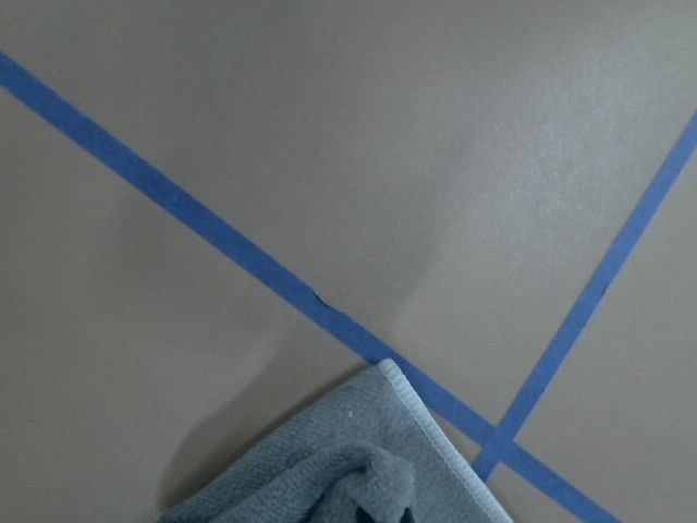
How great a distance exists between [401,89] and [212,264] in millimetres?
104

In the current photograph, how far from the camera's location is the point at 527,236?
21.9 centimetres

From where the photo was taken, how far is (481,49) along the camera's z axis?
0.214 meters

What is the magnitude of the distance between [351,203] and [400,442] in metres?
0.098

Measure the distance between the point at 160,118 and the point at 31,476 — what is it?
0.140 meters

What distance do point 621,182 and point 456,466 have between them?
14.5 cm

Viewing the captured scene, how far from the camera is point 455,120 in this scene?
8.36 inches

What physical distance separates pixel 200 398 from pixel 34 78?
0.132 meters

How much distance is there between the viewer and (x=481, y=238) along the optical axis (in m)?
0.215

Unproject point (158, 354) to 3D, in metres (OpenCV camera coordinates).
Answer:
(-0.072, 0.034, 0.191)

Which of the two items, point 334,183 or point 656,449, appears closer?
point 334,183

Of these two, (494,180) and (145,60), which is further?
(494,180)

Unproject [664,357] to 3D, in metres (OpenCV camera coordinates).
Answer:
(0.146, 0.043, 0.232)

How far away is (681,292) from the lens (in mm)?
234

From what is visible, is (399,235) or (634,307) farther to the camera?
(634,307)

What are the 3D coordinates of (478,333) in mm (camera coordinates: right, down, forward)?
(55, 30, 215)

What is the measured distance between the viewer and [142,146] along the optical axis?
0.189 meters

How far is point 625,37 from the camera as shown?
227mm

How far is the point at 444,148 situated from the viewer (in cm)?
21.2

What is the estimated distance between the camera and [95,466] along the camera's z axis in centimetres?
18.7

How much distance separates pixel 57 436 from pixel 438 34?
216 mm
